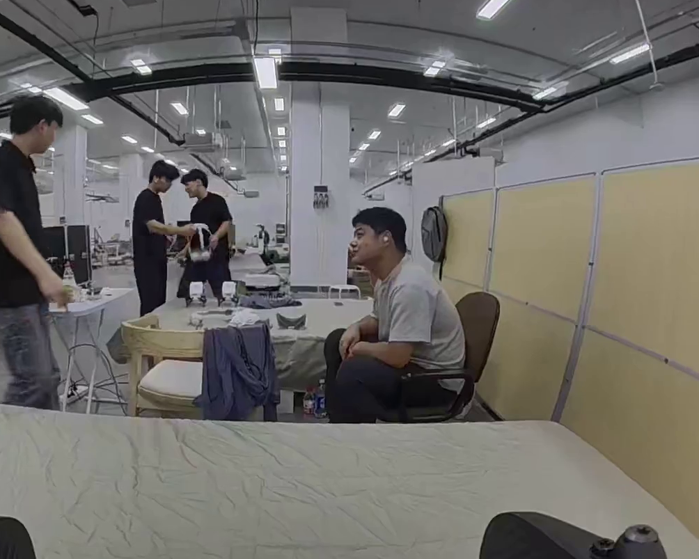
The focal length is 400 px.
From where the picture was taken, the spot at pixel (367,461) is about 92 cm away.
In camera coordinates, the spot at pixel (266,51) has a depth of 601 cm.
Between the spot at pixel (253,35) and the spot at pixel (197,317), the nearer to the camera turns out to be the spot at pixel (197,317).
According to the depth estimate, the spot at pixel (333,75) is 586 cm from the camera.
